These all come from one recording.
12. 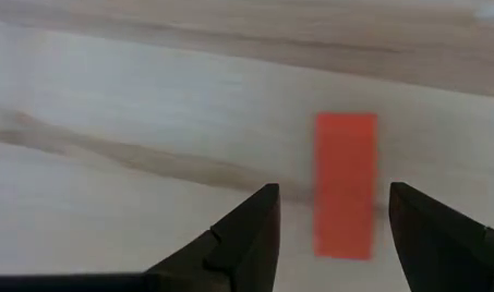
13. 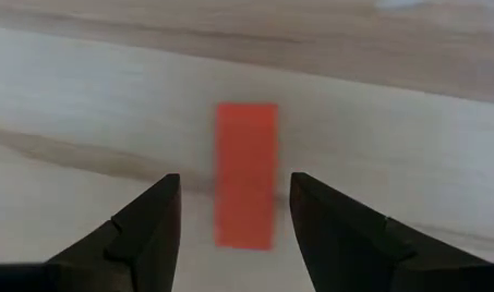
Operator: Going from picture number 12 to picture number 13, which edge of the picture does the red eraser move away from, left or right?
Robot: Right.
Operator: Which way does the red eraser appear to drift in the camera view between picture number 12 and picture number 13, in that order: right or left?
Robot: Left.
